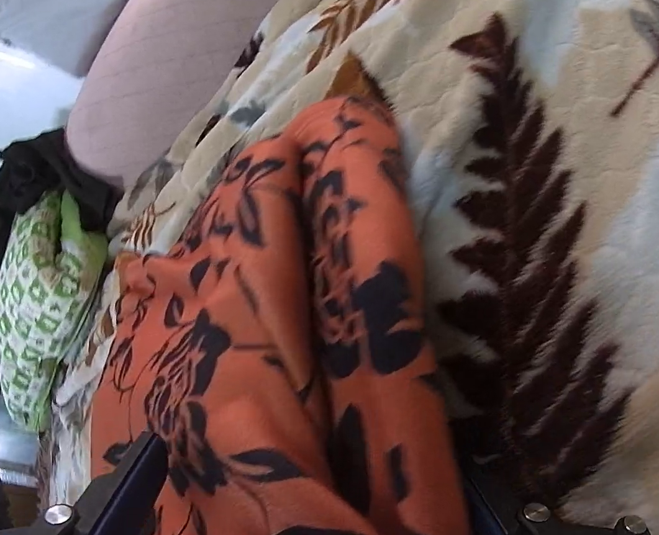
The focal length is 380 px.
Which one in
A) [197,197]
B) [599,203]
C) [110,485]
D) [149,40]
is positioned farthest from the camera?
[149,40]

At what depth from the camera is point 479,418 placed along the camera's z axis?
0.330 feet

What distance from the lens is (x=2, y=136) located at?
611 mm

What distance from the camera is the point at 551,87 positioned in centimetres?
11.8

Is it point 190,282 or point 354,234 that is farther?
point 190,282

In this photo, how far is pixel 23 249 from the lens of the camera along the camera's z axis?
0.452m

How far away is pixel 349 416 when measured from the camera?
85mm

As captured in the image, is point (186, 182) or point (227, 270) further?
point (186, 182)

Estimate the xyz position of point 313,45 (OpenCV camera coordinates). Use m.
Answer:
(-0.009, -0.183, 0.274)

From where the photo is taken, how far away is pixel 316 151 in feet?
0.461

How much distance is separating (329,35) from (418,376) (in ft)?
0.923

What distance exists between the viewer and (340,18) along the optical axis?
0.846ft

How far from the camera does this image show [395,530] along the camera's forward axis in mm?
65

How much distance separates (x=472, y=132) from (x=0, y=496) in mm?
338

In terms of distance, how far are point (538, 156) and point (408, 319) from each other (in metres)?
0.085

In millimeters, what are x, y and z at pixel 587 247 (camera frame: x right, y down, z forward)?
(76, -9, 94)

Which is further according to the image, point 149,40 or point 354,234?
point 149,40

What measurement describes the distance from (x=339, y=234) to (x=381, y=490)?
0.221 ft

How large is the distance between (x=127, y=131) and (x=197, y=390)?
44.8cm

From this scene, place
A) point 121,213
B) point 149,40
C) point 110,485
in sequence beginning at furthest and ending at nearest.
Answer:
point 121,213 > point 149,40 > point 110,485

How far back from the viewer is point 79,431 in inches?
16.19

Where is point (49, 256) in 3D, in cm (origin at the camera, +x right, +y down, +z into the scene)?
(-41.9, -3.4, 46.7)

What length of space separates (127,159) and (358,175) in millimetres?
452
